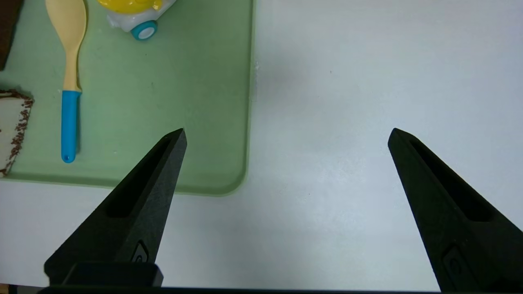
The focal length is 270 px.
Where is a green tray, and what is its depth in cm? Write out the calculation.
Position in the image: (164, 84)
Opposite edges: (20, 90), (249, 98)
Size in the image = sqrt((249 - 20)**2 + (98 - 90)**2) = 229 px
Real size ~ 25.8 cm
Distance = focal length * real size / size in the image = 270 * 25.8 / 229 = 30.4 cm
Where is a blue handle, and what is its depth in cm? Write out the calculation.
Position in the image: (70, 95)
Opposite edges: (65, 162), (71, 90)
Size in the image = sqrt((71 - 65)**2 + (162 - 90)**2) = 72 px
Real size ~ 7.7 cm
Distance = focal length * real size / size in the image = 270 * 7.7 / 72 = 28.9 cm
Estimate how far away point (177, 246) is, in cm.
31.2
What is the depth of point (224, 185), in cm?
29.7
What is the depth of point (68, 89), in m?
0.279
